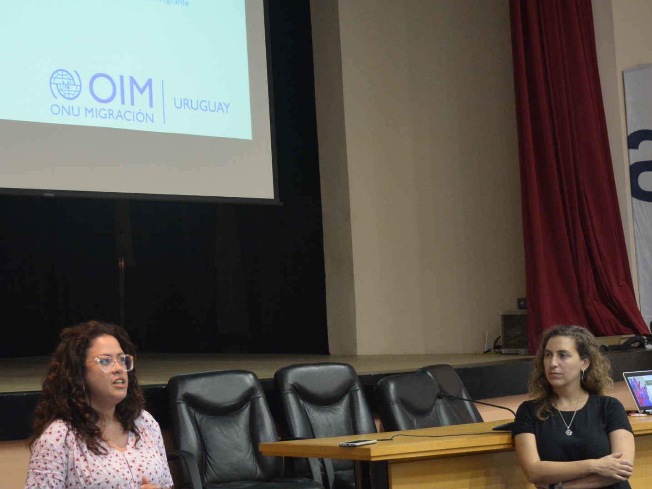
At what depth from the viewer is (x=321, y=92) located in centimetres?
818

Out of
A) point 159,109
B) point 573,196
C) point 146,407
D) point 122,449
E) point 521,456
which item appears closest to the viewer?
point 122,449

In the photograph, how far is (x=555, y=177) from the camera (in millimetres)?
7883

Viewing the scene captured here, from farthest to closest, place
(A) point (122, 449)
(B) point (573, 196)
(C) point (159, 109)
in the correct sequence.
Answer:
(B) point (573, 196) → (C) point (159, 109) → (A) point (122, 449)

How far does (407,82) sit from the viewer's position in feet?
27.4

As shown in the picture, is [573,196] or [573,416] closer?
[573,416]

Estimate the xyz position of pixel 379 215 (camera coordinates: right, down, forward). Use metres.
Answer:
(0.36, -0.20, 8.17)

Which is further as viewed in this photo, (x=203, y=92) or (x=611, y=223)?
(x=611, y=223)

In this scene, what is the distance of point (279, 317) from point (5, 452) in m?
4.36

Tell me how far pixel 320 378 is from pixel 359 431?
27 centimetres

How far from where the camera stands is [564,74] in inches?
313

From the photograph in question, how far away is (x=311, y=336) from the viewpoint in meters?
8.29

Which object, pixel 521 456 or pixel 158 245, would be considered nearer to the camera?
pixel 521 456

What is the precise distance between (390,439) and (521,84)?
4.34 m

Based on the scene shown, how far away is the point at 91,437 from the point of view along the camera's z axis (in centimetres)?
247

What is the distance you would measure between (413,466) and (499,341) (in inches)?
173

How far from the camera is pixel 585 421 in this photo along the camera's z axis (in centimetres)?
376

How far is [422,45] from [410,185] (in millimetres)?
999

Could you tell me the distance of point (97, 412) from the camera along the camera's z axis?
99.3 inches

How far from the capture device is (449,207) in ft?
27.6

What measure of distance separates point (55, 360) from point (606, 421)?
1.93 metres

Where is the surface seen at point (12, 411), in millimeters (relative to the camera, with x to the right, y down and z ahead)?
(-1125, 602, 4219)

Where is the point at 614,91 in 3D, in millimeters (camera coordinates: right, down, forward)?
(1919, -1028, 8168)
